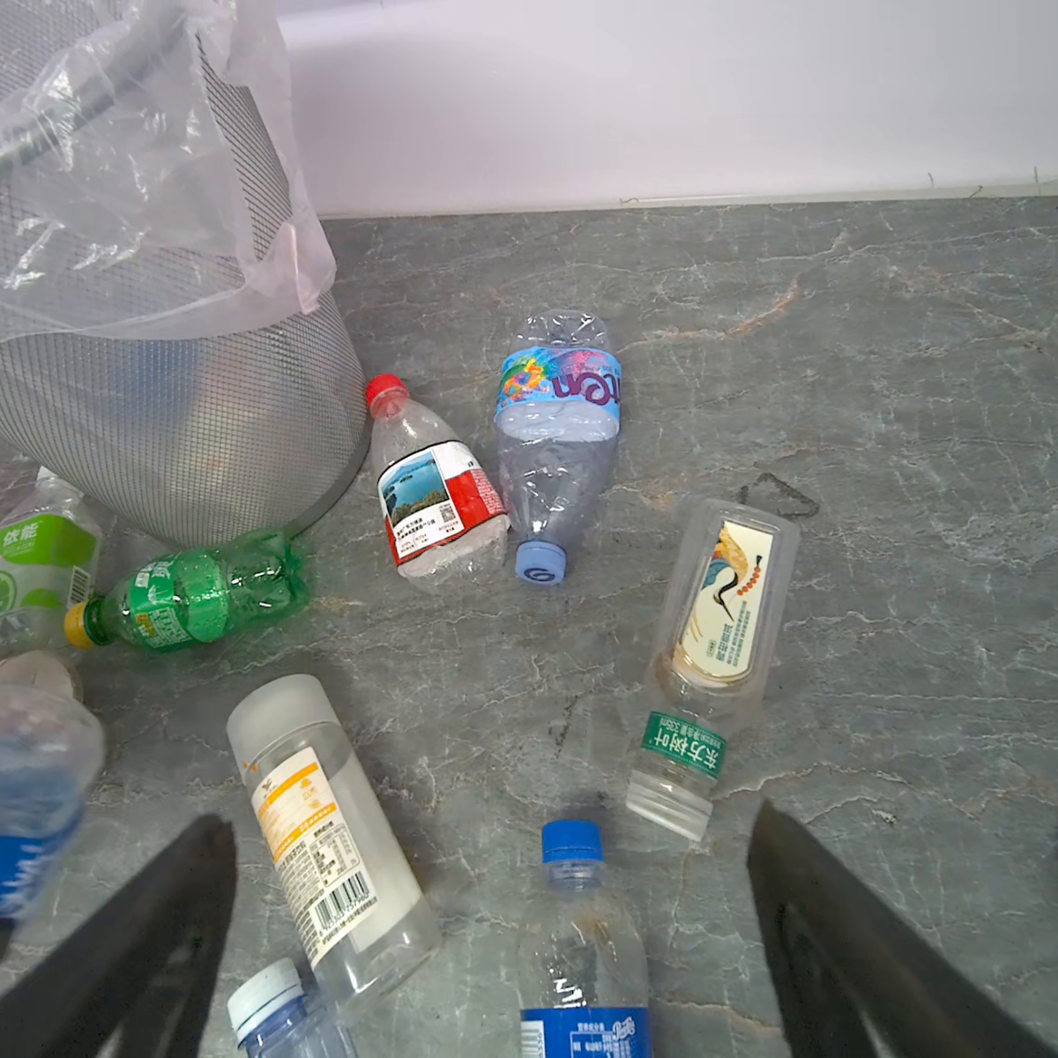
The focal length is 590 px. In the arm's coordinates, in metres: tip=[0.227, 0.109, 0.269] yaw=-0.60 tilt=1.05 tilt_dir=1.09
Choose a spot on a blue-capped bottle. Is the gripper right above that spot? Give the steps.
Blue-capped bottle: pixel (580, 926)
Spot straight below the gripper: (580, 903)
Gap right in the picture: about 0.000 m
Gap up in the picture: about -0.009 m
Picture right, in the arm's axes = (cos(yaw), sin(yaw)) = (cos(-0.60), sin(-0.60)) = (0.825, -0.565)
Picture up, in the arm's axes = (-sin(yaw), cos(yaw)) = (0.565, 0.825)
Move = gap right * picture right + gap up * picture up = 0.000 * (0.825, -0.565) + (-0.009) * (0.565, 0.825) = (-0.005, -0.007) m
New position = tip + move = (0.227, 0.109) + (-0.005, -0.007) = (0.222, 0.102) m
Distance to move = sqrt((-0.005)^2 + (-0.007)^2) = 0.009 m
Lined up (within 0.02 m)? 0.009 < 0.02, so yes
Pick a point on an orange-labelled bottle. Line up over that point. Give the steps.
Orange-labelled bottle: pixel (332, 842)
Spot straight below the gripper: (580, 903)
Gap right in the picture: about -0.118 m
Gap up in the picture: about 0.022 m
Picture right, in the arm's axes = (cos(yaw), sin(yaw)) = (cos(-0.60), sin(-0.60)) = (0.825, -0.565)
Picture up, in the arm's axes = (-sin(yaw), cos(yaw)) = (0.565, 0.825)
Move = gap right * picture right + gap up * picture up = -0.118 * (0.825, -0.565) + 0.022 * (0.565, 0.825) = (-0.085, 0.085) m
New position = tip + move = (0.227, 0.109) + (-0.085, 0.085) = (0.142, 0.194) m
Distance to move = sqrt((-0.085)^2 + 0.085^2) = 0.120 m
Lined up to begin with (within 0.02 m)? 0.120 >= 0.02, so no
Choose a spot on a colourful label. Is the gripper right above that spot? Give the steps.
Colourful label: pixel (557, 430)
Spot straight below the gripper: (580, 903)
Gap right in the picture: about 0.005 m (measured parallel to the ground, though from here the point appears left of the landing spot)
Gap up in the picture: about 0.254 m
Picture right, in the arm's axes = (cos(yaw), sin(yaw)) = (cos(-0.60), sin(-0.60)) = (0.825, -0.565)
Picture up, in the arm's axes = (-sin(yaw), cos(yaw)) = (0.565, 0.825)
Move = gap right * picture right + gap up * picture up = 0.005 * (0.825, -0.565) + 0.254 * (0.565, 0.825) = (0.148, 0.207) m
New position = tip + move = (0.227, 0.109) + (0.148, 0.207) = (0.375, 0.316) m
Distance to move = sqrt(0.148^2 + 0.207^2) = 0.254 m
Lined up (within 0.02 m)? 0.254 >= 0.02, so no
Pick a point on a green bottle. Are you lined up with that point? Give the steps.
Green bottle: pixel (194, 596)
Spot straight below the gripper: (580, 903)
Gap right in the picture: about -0.232 m
Gap up in the picture: about 0.154 m
Picture right, in the arm's axes = (cos(yaw), sin(yaw)) = (cos(-0.60), sin(-0.60)) = (0.825, -0.565)
Picture up, in the arm's axes = (-sin(yaw), cos(yaw)) = (0.565, 0.825)
Move = gap right * picture right + gap up * picture up = -0.232 * (0.825, -0.565) + 0.154 * (0.565, 0.825) = (-0.104, 0.258) m
New position = tip + move = (0.227, 0.109) + (-0.104, 0.258) = (0.123, 0.367) m
Distance to move = sqrt((-0.104)^2 + 0.258^2) = 0.278 m
Lined up (within 0.02 m)? 0.278 >= 0.02, so no
